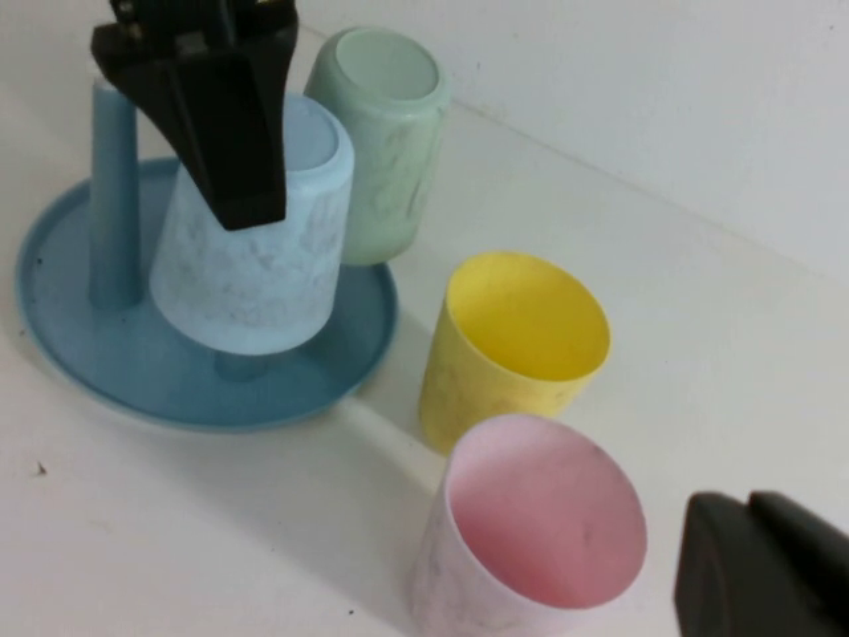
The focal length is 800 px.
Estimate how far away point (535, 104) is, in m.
0.573
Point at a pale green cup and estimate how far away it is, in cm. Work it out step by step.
Location: (386, 147)
Endpoints: (362, 26), (411, 244)
Size in the image = sqrt((411 - 362)^2 + (244 - 26)^2) = 223 px
True size: about 9.8 cm
Depth = focal length * true size / size in the image = 800 * 9.8 / 223 = 35.2 cm
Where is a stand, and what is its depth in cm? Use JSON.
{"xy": [80, 333], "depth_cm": 35.9}
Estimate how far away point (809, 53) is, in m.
0.483
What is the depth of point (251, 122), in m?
0.238
